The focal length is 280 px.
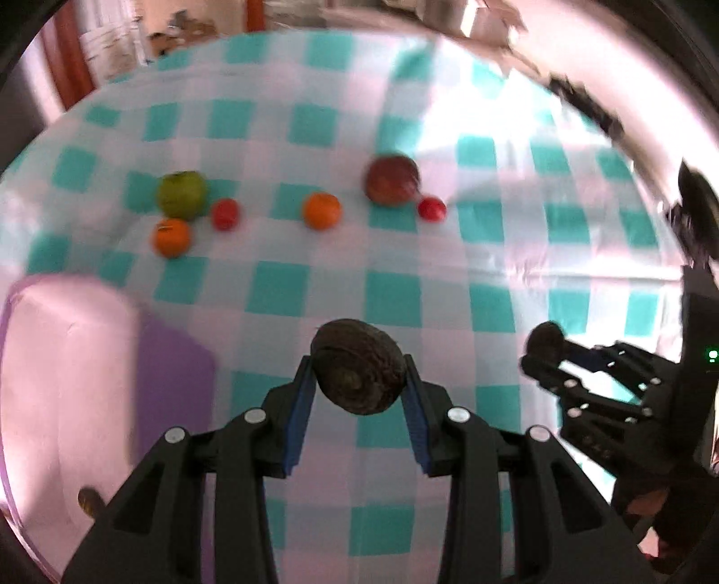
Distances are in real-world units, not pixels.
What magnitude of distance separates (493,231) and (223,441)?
35.2 centimetres

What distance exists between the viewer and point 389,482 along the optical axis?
20.8cm

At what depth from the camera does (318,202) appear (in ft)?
0.940

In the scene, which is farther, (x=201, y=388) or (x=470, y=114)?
(x=470, y=114)

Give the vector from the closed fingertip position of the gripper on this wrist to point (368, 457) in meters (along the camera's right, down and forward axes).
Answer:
(0.009, 0.109, 0.087)

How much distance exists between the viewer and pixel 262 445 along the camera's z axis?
2.70 inches

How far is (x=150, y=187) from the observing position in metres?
0.281

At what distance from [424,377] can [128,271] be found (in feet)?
1.216

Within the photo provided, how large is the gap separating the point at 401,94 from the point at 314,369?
1.204ft

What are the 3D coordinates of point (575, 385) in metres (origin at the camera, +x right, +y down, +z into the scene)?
(0.133, 0.055, 0.125)

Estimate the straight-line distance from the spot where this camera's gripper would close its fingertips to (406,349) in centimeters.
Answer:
14.0

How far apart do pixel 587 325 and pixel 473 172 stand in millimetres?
259

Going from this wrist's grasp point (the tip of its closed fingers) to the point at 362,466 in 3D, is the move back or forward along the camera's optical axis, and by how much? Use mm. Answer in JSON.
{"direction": "forward", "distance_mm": 83}

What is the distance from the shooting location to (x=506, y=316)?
0.941 ft

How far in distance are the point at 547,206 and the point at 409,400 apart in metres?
0.321

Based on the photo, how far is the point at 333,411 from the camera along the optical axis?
232mm

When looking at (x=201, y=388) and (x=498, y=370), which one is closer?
(x=201, y=388)

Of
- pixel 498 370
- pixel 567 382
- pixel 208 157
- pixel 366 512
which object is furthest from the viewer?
pixel 208 157

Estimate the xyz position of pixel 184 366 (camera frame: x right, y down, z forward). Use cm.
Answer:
(-15.2, 6.2, 20.3)

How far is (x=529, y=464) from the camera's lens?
0.055 meters

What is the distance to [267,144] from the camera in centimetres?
31.9

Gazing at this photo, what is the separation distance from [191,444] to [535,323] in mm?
346

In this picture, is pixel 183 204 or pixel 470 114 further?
pixel 470 114

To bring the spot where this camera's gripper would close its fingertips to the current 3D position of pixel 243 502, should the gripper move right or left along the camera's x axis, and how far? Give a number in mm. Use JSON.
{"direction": "left", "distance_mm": 25}

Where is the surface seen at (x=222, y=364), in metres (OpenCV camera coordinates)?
(-0.130, 0.065, 0.237)

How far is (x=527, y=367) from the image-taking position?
173mm

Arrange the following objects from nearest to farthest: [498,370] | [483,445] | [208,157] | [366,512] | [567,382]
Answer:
[483,445]
[567,382]
[366,512]
[498,370]
[208,157]
